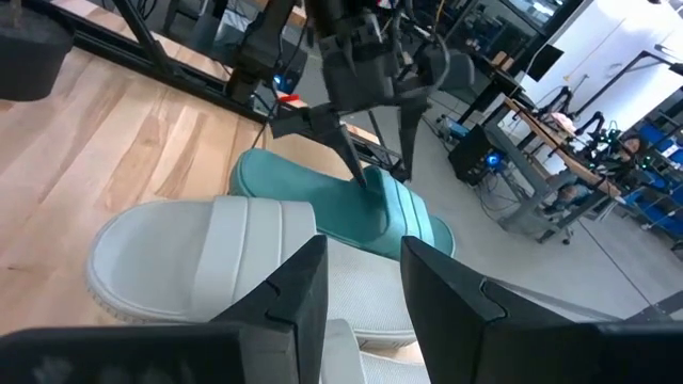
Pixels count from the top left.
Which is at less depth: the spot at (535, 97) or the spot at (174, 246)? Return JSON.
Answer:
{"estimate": "spot at (174, 246)"}
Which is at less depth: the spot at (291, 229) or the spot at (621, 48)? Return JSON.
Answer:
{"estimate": "spot at (291, 229)"}
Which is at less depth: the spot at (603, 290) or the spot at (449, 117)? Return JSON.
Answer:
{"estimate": "spot at (603, 290)"}
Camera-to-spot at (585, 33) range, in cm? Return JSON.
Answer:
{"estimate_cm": 448}
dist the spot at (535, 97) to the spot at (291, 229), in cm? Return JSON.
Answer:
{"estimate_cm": 446}
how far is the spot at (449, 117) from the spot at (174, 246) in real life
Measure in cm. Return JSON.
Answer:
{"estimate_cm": 461}
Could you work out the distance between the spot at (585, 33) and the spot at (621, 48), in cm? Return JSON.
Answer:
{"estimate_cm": 46}
